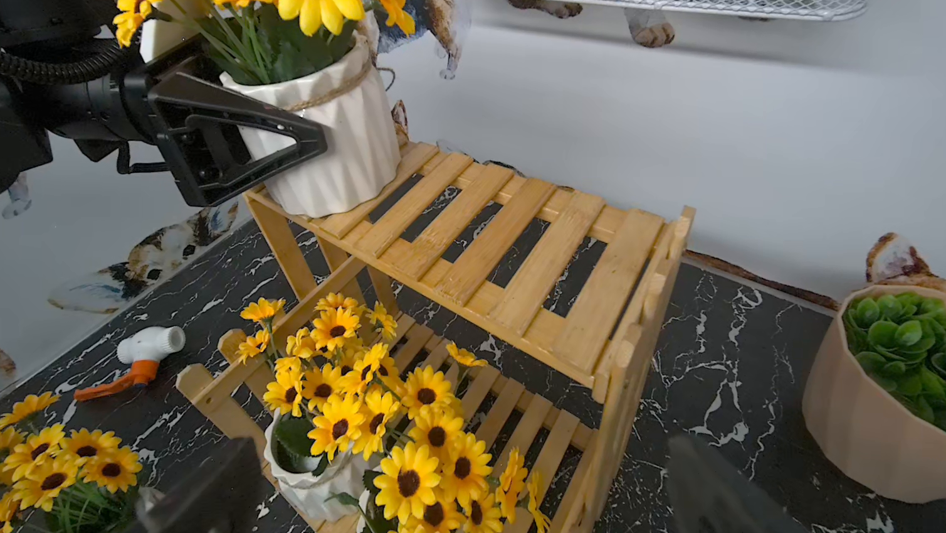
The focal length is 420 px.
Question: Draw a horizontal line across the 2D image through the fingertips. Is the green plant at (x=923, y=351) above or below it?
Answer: Above.

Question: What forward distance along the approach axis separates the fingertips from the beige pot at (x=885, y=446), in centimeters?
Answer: 15.2 centimetres.

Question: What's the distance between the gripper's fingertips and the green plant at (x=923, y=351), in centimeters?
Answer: 41.2 centimetres.

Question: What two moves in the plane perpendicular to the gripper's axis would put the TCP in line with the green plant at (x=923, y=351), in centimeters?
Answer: 34.4 centimetres to the right / 13.8 centimetres down.

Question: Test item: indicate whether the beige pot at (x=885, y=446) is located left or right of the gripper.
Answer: Right.

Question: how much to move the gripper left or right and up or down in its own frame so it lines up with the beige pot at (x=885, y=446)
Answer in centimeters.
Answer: 31.7 centimetres to the right / 19.8 centimetres down.

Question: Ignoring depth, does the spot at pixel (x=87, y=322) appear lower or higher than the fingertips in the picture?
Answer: Higher.

